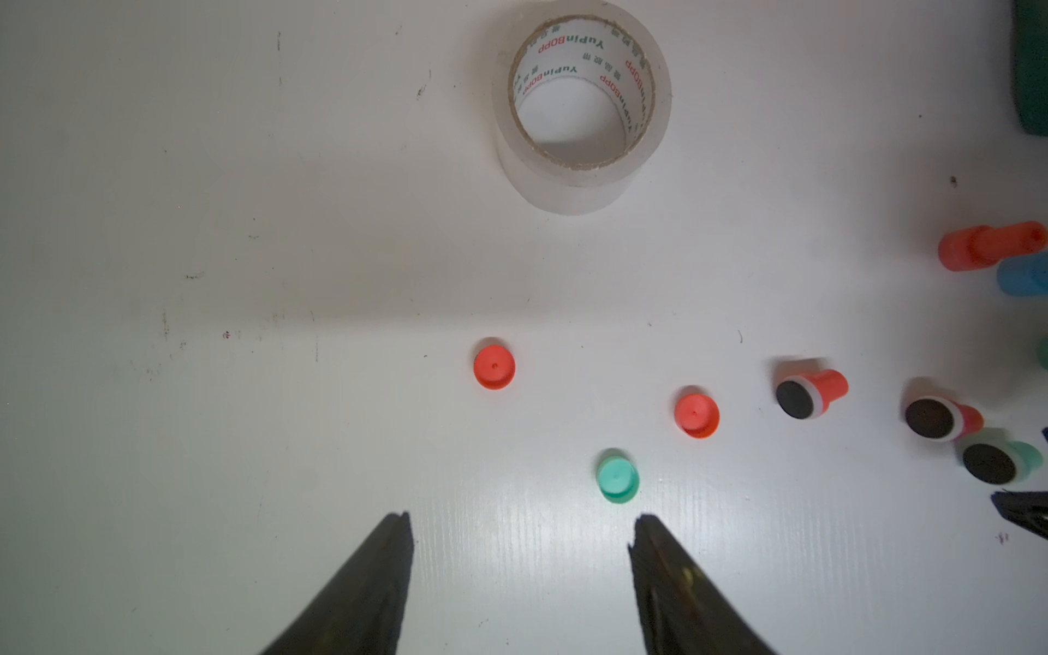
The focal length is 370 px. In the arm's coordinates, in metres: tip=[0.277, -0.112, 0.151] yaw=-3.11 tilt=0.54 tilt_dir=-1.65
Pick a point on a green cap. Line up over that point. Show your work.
Green cap: pixel (618, 481)
Going straight down, the gripper lands at: (507, 426)
Offset right in the image ≈ 0.070 m
Offset up in the image ≈ -0.033 m
Image right, in the arm's axes = (cos(yaw), sin(yaw)) = (cos(-3.11), sin(-3.11)) = (-1.000, -0.032)
Image up, in the arm's axes = (-sin(yaw), cos(yaw)) = (0.032, -1.000)
Move = offset right × image right + offset up × image up = 0.070 × (-1.000, -0.032) + (-0.033) × (0.032, -1.000) = (-0.071, 0.031) m
Goal = tip + move = (0.277, -0.112) + (-0.071, 0.031) = (0.206, -0.081) m
Length of the move = √((-0.071)² + 0.031²) = 0.077 m
Lined up already (within 0.02 m)? 0.077 ≥ 0.02, so no
